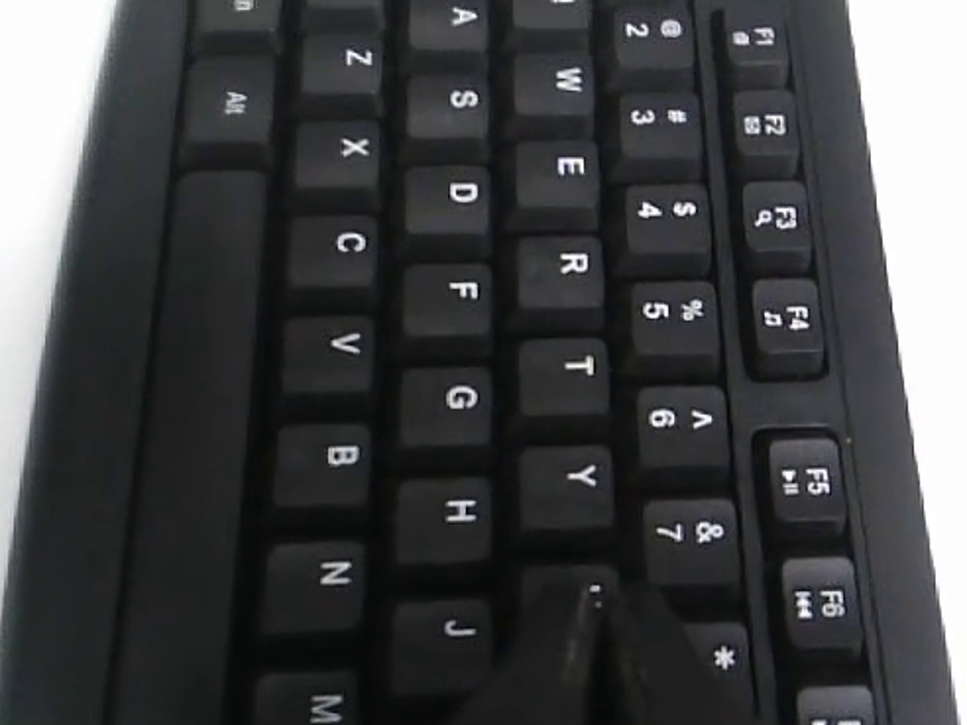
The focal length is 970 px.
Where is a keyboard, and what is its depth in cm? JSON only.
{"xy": [464, 303], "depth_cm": 16.1}
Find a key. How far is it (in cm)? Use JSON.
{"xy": [317, 580], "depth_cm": 14.6}
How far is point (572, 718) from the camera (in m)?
0.083
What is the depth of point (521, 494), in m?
0.150
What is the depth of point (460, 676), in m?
0.142
